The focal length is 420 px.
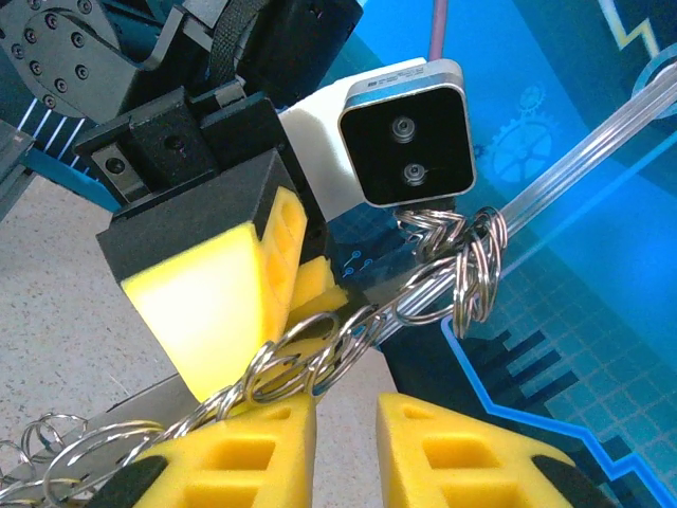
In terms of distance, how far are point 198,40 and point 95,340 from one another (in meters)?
0.353

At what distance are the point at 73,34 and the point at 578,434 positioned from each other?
73.5 cm

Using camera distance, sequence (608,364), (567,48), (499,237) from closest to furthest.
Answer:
(499,237) → (608,364) → (567,48)

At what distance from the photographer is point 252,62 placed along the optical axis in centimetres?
18.9

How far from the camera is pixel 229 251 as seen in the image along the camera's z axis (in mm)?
96

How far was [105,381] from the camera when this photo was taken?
404 millimetres

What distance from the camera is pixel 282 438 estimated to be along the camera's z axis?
0.228ft

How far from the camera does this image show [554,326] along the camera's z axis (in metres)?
0.711

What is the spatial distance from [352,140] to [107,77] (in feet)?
0.424

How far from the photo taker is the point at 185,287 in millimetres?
95

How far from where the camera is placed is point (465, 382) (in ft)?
2.552

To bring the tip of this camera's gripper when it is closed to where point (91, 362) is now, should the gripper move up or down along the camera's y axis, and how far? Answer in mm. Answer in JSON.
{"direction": "down", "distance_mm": 69}

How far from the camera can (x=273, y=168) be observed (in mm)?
118

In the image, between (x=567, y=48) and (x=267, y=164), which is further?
(x=567, y=48)

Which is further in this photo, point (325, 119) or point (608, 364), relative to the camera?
point (608, 364)

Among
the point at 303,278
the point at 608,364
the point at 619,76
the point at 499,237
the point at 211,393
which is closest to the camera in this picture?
the point at 211,393

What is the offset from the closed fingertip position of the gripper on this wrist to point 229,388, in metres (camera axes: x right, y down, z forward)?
(-0.024, -0.008, -0.009)

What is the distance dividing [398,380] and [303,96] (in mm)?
774

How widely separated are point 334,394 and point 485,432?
639 mm

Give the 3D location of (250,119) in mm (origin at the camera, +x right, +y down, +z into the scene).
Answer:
(-29, -44, 132)

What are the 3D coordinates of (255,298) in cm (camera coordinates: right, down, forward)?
(-1.9, 0.9, 9.4)

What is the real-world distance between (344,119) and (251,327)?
0.079 meters

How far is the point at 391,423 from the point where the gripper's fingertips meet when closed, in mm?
21

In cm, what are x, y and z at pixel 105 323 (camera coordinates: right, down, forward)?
(-25.8, 7.1, 45.1)

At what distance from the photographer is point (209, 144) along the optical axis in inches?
5.26

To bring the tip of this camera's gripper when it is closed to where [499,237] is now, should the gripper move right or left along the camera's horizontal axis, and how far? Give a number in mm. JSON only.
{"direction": "right", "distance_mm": 41}

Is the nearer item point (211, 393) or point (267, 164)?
point (211, 393)
